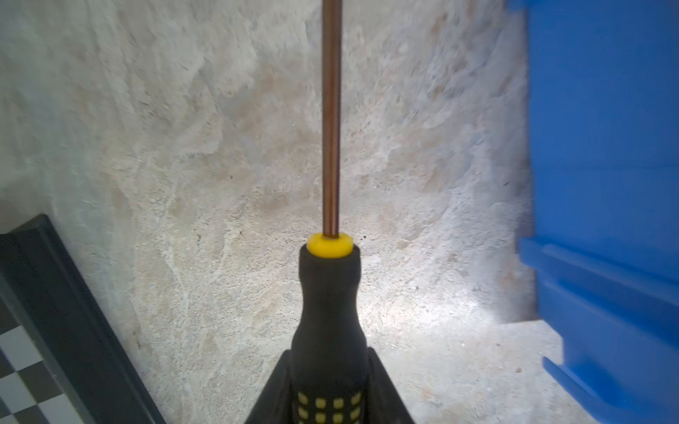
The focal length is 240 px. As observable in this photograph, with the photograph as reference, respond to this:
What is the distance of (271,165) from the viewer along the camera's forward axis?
0.16m

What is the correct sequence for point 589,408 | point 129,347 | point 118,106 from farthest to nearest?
point 129,347
point 118,106
point 589,408

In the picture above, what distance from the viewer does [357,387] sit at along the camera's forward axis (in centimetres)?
6.4

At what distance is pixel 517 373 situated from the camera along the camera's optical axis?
0.17 m

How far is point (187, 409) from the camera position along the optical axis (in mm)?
203

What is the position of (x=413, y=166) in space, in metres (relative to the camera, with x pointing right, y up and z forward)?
(0.050, 0.028, 0.150)

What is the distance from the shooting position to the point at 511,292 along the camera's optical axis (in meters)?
0.16

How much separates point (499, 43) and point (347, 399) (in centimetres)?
17.7

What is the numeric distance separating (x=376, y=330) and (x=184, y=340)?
154 millimetres

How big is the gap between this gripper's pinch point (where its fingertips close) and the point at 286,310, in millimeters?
91

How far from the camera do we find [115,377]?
0.19 m

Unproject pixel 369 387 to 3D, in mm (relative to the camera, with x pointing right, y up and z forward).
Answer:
(10, -45, 66)

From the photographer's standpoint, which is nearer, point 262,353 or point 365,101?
point 365,101

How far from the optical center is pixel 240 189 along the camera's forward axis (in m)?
0.17

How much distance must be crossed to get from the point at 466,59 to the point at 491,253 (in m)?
0.11

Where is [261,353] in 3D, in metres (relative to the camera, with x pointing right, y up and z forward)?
(-0.057, -0.102, 0.186)

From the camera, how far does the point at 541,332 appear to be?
16.0 centimetres

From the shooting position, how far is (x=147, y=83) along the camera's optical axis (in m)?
0.16

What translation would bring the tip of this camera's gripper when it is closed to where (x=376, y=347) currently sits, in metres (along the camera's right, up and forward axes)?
(0.031, -0.041, 0.080)

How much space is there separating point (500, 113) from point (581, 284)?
93 mm

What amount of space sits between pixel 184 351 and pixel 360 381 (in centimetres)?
19.2

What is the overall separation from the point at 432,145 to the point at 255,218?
125mm

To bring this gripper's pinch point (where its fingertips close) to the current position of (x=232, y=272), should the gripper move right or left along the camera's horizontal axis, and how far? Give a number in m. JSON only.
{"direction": "left", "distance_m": 0.076}

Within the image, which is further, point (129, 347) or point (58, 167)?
point (129, 347)

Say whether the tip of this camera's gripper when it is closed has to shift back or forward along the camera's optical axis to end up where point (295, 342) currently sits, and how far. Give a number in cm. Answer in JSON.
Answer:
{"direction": "back", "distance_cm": 2.5}

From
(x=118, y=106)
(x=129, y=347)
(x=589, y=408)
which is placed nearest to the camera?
(x=589, y=408)
